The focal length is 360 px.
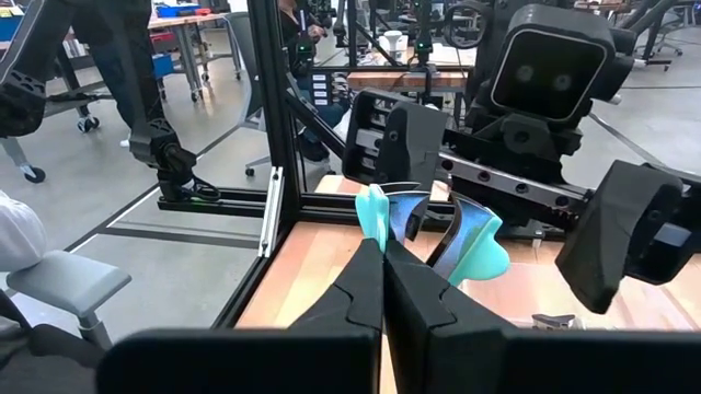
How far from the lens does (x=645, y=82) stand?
173.32 inches

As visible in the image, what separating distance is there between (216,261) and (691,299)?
182.3cm

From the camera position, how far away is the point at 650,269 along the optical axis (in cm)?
18.0

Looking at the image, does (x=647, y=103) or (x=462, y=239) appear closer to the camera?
(x=462, y=239)

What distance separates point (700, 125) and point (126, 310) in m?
4.53

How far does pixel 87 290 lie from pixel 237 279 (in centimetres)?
116.1

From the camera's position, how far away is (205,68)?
4.94m

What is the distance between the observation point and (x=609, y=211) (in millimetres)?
144

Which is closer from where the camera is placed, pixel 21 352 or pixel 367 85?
pixel 21 352

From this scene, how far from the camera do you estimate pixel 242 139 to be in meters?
3.37

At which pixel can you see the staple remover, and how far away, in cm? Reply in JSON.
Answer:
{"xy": [376, 219], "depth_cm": 10.7}

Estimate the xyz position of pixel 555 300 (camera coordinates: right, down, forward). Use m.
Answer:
(0.271, 0.138, 0.462)

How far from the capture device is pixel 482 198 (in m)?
0.20

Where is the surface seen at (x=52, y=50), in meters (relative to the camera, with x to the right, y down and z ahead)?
(-0.409, -0.199, 0.486)

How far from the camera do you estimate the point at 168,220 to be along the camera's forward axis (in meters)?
2.23

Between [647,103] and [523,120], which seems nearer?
[523,120]

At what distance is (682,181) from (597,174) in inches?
112.24

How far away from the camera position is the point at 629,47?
163 millimetres
